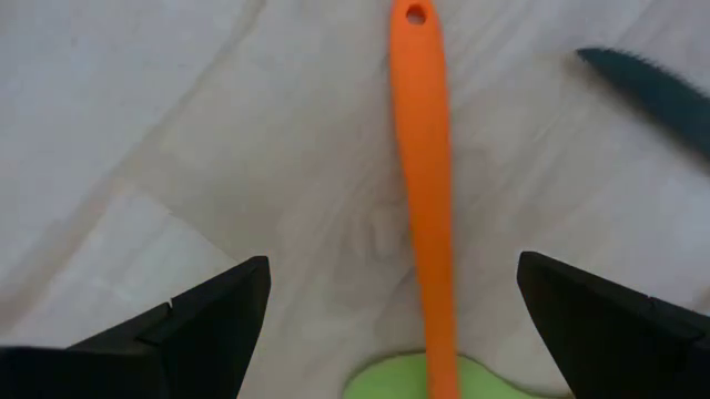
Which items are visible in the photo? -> The photo shows a long orange handle with a hole at its end, part of a green object, part of a dark, tapered object, a pale, creased surface and two black gripper fingers.
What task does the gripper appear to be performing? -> Reaching for a utensil
In this picture, how far from the camera is point (247,166), in cm? Reply in plain English. -> From where the picture was taken, point (247,166) is about 11.9 centimeters away.
Tell me if point (91,134) is nearer to the camera than 5 centimeters. -> nope
What's the camera's distance to the spot located at (650,82), in cm? Reply in plain English. -> The spot located at (650,82) lies at roughly 11.6 centimeters from the camera.
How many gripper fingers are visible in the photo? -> Two gripper fingers are visible.
